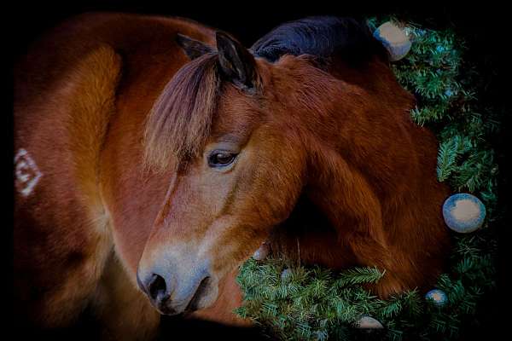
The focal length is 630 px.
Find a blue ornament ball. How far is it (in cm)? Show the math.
Location: (463, 212)
Edge pixels: (443, 205), (484, 219)
Span in pixels = sqrt((484 - 443)**2 + (219 - 205)**2) = 43 px
Real span ~ 8.1 cm
Distance = focal length * real span / span in pixels = 630 * 8.1 / 43 = 118.7 cm
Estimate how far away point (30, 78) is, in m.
1.524
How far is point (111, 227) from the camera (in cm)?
161.3
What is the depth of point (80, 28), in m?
1.609
